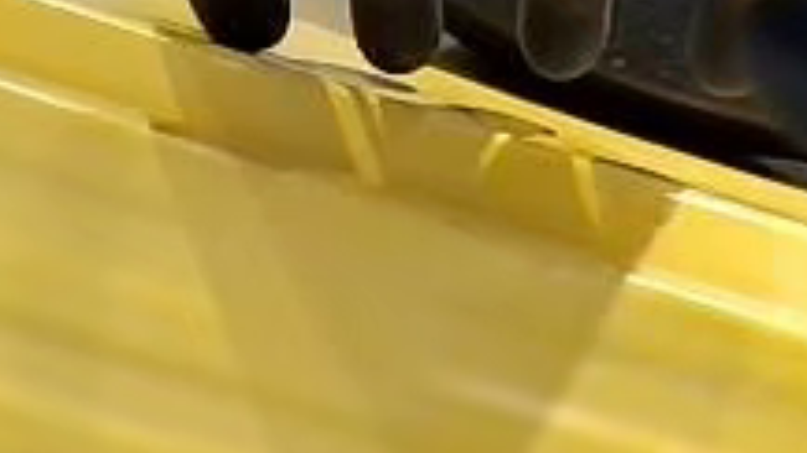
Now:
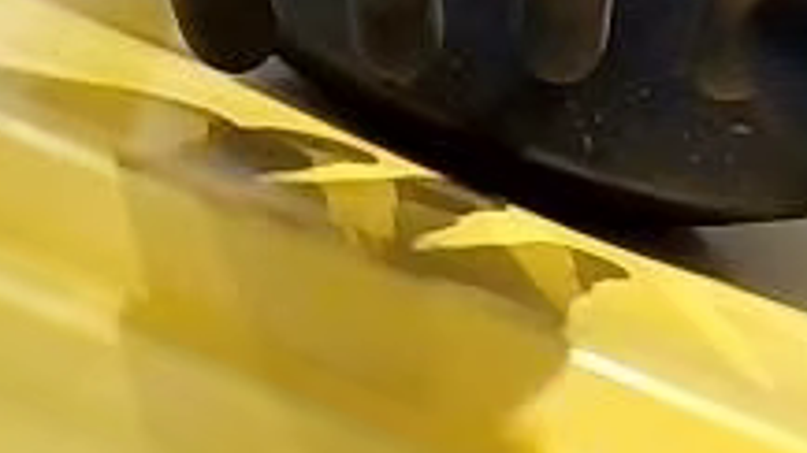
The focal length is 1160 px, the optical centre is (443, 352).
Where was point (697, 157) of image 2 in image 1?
out of view
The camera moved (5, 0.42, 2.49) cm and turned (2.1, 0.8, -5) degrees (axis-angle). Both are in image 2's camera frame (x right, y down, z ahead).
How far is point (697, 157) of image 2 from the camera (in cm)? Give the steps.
Match in image 1: out of view, so can't triangulate
Estimated depth ≈ 19.8 cm
